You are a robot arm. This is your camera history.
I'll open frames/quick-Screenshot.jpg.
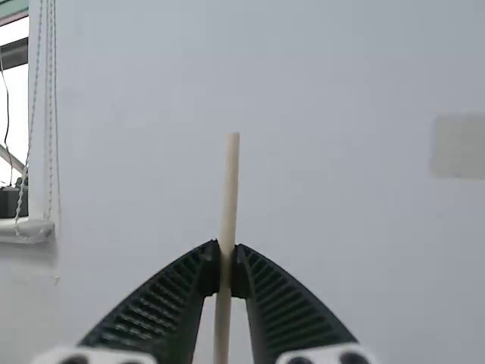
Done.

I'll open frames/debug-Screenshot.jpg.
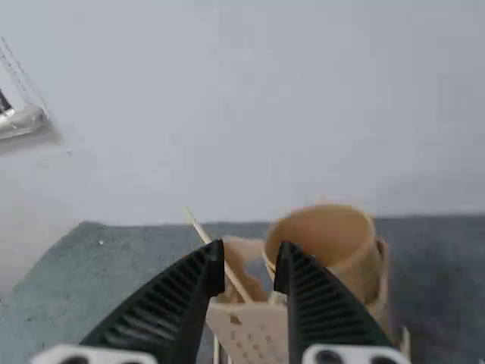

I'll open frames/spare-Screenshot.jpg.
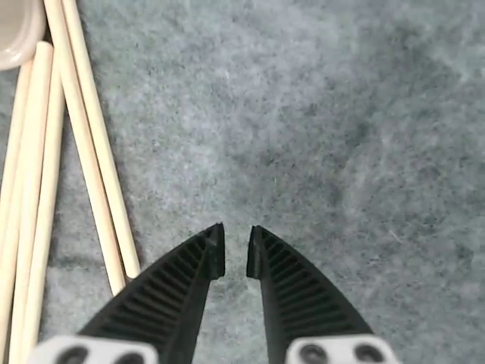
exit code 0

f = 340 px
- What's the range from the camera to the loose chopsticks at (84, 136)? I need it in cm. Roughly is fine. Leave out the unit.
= 14
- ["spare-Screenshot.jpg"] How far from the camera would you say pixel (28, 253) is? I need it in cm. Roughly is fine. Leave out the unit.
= 14
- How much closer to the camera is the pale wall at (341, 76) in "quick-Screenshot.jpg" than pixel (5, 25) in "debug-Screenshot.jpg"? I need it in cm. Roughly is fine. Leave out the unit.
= 15
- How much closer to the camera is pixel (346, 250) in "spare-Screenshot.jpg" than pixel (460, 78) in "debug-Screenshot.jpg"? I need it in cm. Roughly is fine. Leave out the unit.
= 22
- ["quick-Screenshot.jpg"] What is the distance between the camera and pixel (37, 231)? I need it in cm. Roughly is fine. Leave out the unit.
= 50
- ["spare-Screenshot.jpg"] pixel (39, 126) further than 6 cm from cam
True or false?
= True
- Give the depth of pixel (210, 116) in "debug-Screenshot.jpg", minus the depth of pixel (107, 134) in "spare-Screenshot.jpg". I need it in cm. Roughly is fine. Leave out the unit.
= 34
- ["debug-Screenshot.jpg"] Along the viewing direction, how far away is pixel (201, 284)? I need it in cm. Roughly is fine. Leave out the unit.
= 10
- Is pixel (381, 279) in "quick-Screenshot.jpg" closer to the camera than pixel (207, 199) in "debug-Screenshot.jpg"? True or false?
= True
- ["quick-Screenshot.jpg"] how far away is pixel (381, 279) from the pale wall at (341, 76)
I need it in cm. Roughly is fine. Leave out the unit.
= 21
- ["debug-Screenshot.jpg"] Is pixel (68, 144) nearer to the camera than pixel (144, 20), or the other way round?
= pixel (144, 20)
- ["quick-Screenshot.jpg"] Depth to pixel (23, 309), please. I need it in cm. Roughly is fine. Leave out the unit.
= 55
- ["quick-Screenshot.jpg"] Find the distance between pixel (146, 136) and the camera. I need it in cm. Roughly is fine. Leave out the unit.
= 45
